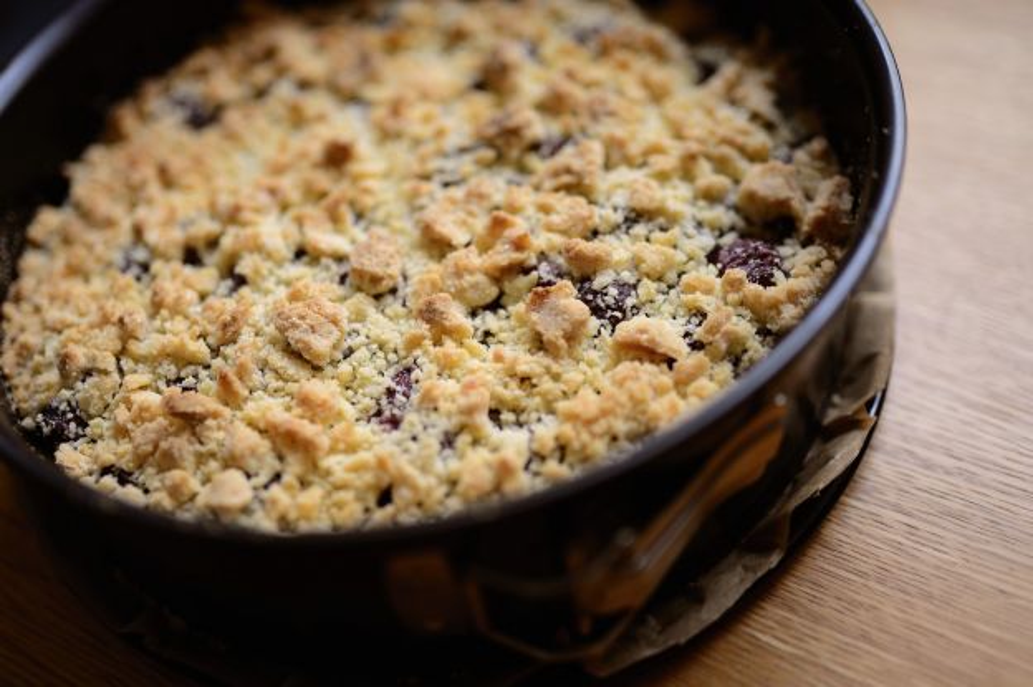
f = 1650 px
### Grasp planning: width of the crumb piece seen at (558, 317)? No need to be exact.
It measures about 0.02 m.

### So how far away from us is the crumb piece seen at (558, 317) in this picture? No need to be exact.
It's 0.48 m away.

